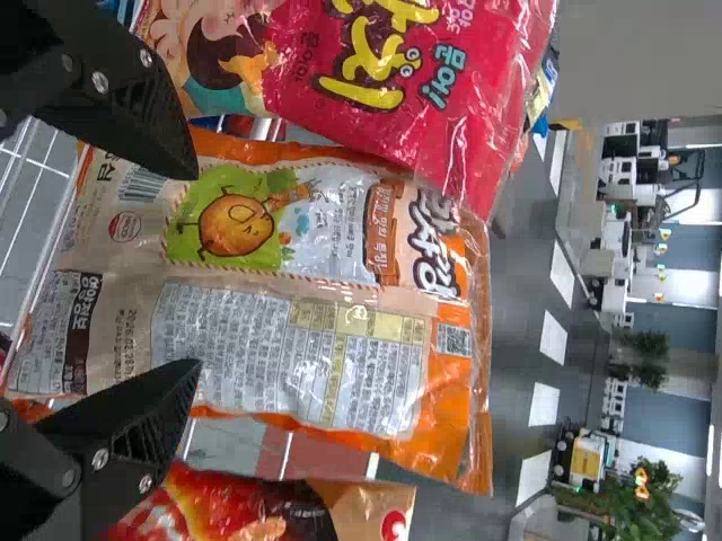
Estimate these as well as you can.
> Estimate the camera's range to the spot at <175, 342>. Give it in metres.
Depth: 0.181 metres.
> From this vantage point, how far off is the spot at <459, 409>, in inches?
Approximately 7.7 inches.
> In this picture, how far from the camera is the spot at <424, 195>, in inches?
Depth: 8.6 inches.
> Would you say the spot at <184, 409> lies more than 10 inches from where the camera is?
No
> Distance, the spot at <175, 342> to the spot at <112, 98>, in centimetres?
Roughly 10.1 centimetres.
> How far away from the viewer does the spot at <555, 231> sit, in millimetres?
Roughly 5686 millimetres.
